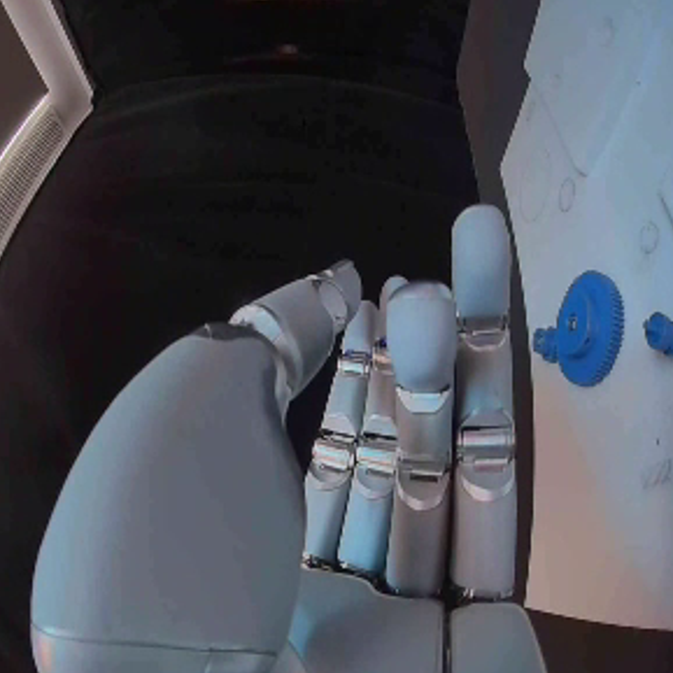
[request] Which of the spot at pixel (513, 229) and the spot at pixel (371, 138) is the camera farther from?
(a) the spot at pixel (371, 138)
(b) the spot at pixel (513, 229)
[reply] a
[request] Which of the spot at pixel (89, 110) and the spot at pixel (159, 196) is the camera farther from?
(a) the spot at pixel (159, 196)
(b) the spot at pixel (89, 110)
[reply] b
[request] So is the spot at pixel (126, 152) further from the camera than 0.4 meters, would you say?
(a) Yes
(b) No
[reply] a
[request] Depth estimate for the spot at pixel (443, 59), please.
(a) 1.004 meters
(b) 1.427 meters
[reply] a
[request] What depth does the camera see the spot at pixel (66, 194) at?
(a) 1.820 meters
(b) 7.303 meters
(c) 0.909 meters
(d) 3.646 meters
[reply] c
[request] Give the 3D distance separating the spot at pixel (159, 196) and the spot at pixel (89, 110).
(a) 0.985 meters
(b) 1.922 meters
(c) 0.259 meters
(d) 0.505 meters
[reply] a
